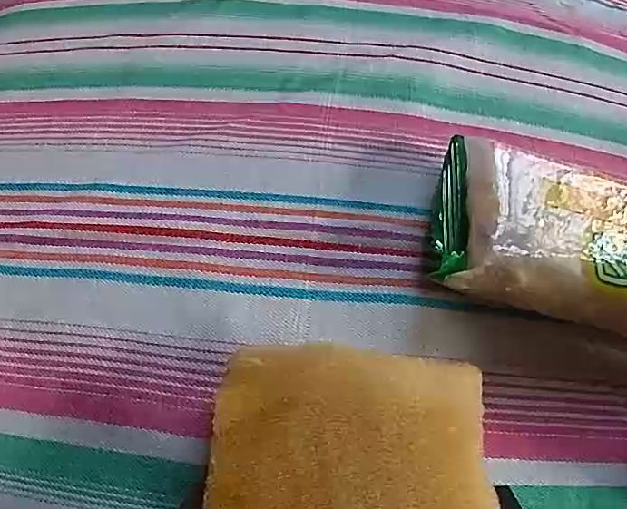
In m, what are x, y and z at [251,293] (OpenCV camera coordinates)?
(-0.016, 0.010, 0.146)

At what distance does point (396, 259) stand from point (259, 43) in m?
0.106

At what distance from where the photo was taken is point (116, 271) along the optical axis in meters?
0.149

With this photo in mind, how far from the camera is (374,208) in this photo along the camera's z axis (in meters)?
0.162

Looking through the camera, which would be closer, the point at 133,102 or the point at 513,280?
the point at 513,280

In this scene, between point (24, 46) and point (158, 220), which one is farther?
point (24, 46)

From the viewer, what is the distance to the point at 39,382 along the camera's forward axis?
0.130 m

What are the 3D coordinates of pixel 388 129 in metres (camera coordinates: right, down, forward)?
(0.024, -0.042, 0.180)

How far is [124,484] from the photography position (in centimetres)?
11.7

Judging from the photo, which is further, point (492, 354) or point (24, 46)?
point (24, 46)

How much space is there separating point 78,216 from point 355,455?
0.112 meters

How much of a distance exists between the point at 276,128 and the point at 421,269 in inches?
2.63

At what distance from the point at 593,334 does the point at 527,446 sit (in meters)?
0.040

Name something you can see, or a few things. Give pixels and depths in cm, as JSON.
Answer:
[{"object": "yellow sponge", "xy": [354, 486], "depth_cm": 9.3}, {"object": "striped cloth", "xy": [181, 123], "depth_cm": 17.9}, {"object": "green-white snack pack", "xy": [590, 250], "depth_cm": 13.2}]

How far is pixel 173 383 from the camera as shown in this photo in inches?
5.18

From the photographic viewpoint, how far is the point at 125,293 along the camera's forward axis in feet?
0.476

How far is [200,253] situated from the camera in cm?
15.2

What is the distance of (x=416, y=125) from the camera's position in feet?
0.595
